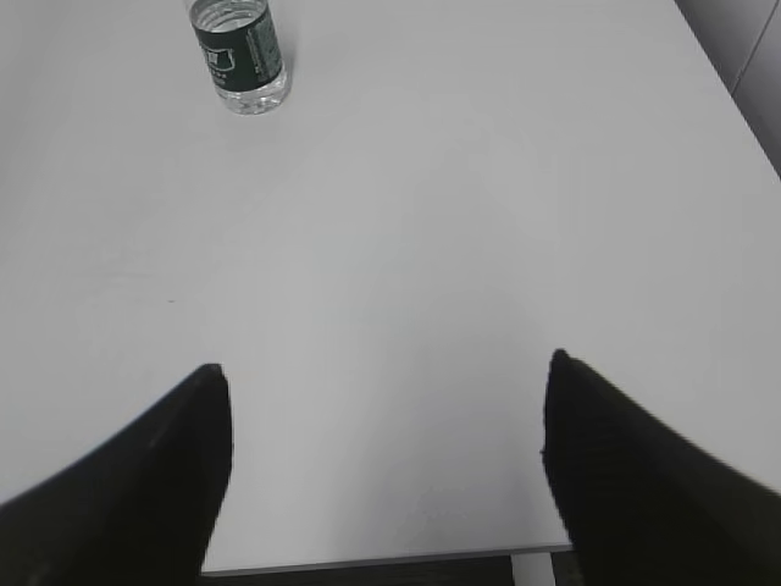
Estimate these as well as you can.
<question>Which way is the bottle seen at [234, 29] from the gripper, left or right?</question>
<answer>left</answer>
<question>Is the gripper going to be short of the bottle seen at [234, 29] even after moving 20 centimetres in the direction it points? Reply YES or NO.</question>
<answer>YES</answer>
